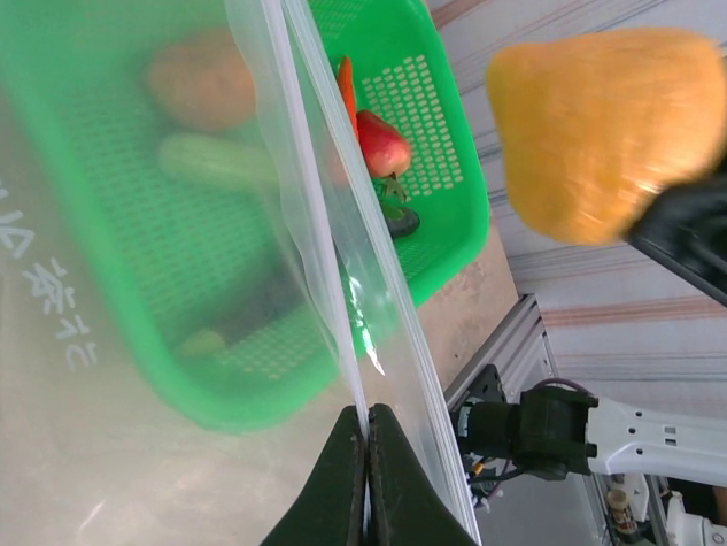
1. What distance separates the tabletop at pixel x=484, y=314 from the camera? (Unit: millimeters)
628mm, roughly.
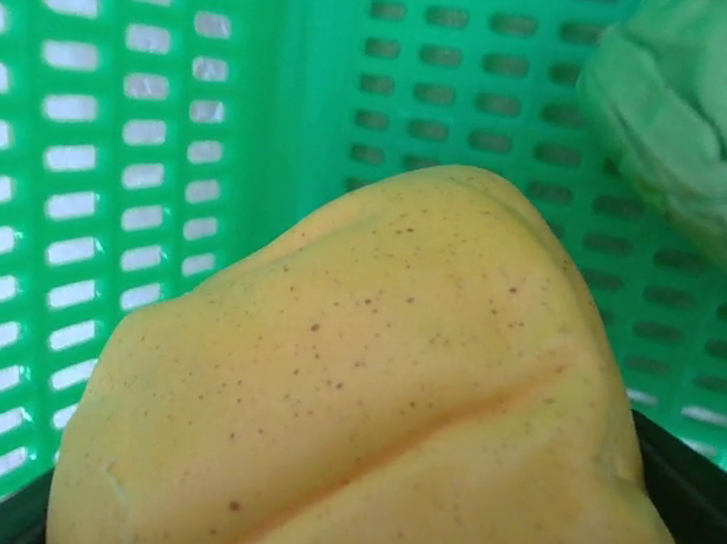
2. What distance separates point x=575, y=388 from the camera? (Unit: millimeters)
67mm, roughly.
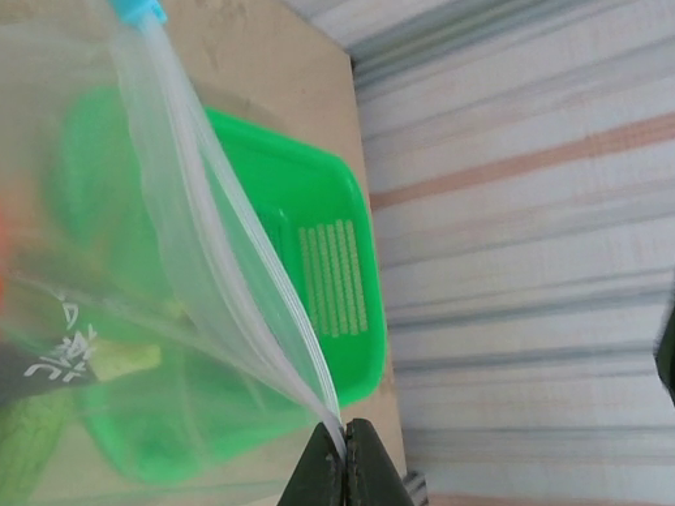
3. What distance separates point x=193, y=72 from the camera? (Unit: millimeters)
539mm, roughly.
